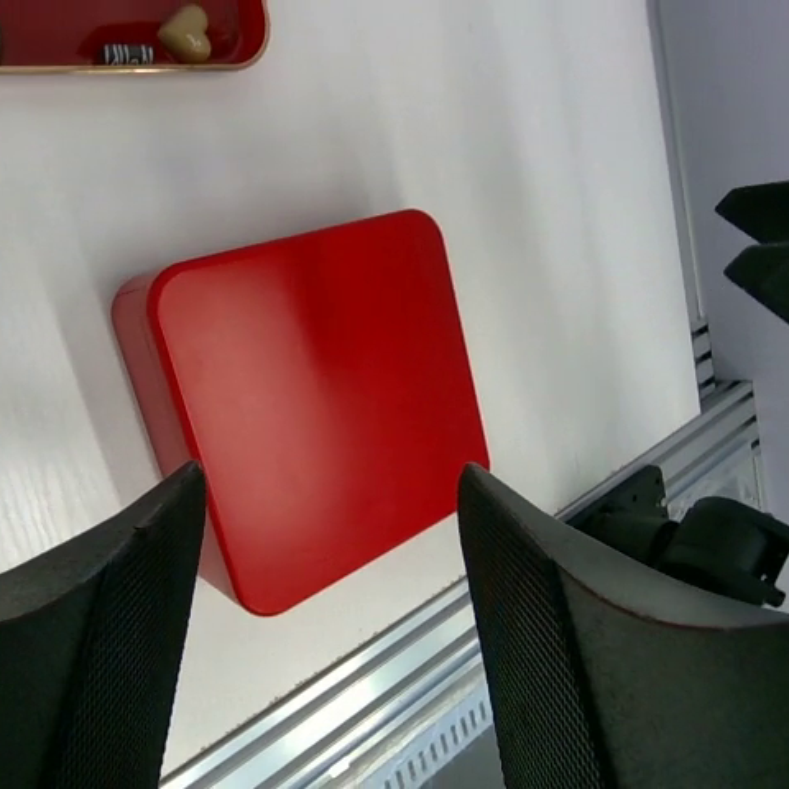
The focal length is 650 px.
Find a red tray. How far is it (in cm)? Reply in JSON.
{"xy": [304, 357], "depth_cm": 32.9}
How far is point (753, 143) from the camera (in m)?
0.644
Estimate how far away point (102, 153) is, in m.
0.331
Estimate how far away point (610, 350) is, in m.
0.583
